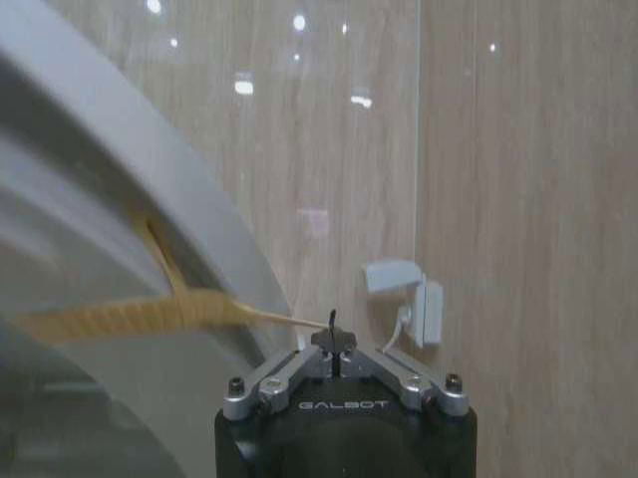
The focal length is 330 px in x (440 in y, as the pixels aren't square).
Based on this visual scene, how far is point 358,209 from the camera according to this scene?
757 millimetres

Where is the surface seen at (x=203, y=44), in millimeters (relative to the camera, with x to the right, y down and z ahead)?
(-275, -352, 755)

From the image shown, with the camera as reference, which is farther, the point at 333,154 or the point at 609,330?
the point at 333,154

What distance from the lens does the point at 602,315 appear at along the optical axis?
1.025 ft

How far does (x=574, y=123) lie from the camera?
357 mm

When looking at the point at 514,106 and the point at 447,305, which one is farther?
the point at 447,305

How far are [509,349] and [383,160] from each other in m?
0.43

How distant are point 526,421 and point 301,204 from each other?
518mm

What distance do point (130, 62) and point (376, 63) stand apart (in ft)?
1.87

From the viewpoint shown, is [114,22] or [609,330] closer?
[609,330]

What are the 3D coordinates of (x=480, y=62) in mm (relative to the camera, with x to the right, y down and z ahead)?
(273, -237, 555)

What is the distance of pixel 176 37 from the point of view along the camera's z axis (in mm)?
750

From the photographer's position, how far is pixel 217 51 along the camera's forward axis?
0.76 m

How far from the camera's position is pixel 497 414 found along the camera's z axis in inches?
17.99

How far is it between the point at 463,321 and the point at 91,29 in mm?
905

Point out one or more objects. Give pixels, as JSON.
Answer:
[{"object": "yellow strap", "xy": [150, 314]}]

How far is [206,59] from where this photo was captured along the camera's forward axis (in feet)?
2.47

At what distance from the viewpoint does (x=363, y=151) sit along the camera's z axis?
76.7 centimetres
